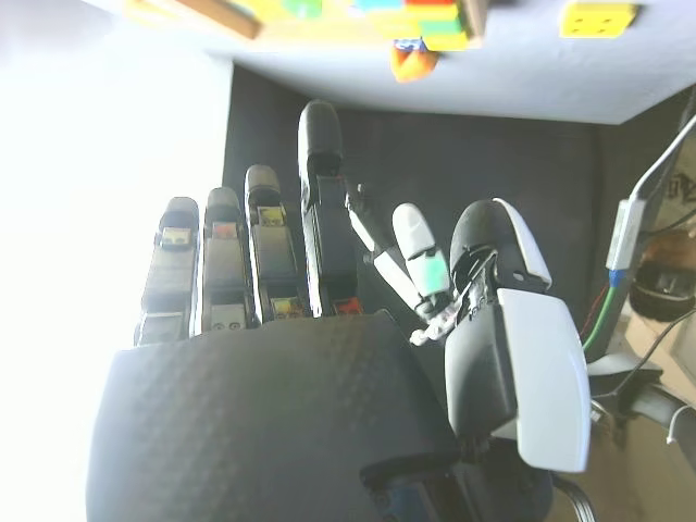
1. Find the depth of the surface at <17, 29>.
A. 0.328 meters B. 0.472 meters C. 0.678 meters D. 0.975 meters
A. 0.328 meters
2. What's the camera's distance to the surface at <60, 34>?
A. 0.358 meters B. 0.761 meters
A. 0.358 meters
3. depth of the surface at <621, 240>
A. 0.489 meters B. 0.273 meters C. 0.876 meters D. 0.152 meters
B. 0.273 meters
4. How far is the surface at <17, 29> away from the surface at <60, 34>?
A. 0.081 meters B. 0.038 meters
B. 0.038 meters
